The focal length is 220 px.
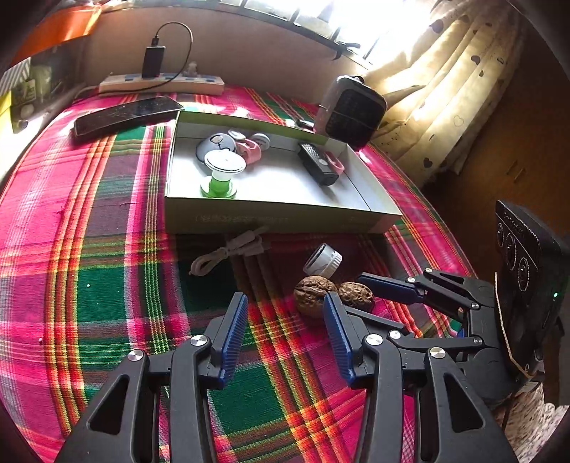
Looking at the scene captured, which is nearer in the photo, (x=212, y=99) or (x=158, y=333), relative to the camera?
(x=158, y=333)

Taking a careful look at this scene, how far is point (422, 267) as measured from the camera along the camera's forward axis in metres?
0.25

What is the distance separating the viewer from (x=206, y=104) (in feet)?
0.97

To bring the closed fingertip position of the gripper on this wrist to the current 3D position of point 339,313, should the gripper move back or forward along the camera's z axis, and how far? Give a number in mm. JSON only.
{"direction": "back", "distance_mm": 34}

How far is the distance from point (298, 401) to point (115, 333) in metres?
0.12

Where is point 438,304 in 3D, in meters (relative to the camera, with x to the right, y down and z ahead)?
(0.126, 0.051, 0.143)

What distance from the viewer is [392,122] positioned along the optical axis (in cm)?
60.6

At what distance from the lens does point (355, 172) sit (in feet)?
0.96

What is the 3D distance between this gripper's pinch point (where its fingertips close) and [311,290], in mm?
20

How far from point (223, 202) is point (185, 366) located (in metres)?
0.10

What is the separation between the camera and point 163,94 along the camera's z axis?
0.931 ft

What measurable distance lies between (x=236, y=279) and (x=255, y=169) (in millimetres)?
131

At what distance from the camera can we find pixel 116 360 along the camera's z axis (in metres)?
0.08

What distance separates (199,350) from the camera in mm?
71

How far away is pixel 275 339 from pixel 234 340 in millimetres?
51

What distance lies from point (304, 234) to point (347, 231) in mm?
52

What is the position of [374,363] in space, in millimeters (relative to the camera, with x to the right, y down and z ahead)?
(33, 44, 67)

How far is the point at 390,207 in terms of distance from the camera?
0.24m

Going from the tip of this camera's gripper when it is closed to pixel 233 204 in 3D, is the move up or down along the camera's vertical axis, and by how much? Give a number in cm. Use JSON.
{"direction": "up", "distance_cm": 5.9}

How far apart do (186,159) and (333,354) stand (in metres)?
0.22

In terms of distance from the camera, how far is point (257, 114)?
34.2cm

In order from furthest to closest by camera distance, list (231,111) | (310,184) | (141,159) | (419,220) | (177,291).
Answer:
(419,220) > (231,111) > (310,184) > (141,159) > (177,291)

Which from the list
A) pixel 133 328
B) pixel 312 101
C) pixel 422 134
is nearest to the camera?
pixel 133 328

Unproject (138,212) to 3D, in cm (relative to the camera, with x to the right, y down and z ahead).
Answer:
(-11.4, -2.3, 14.2)

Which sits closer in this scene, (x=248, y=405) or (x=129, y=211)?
(x=248, y=405)

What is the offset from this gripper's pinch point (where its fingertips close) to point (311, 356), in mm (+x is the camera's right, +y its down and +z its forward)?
(18, 41, 1)

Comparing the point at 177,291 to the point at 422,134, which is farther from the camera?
the point at 422,134
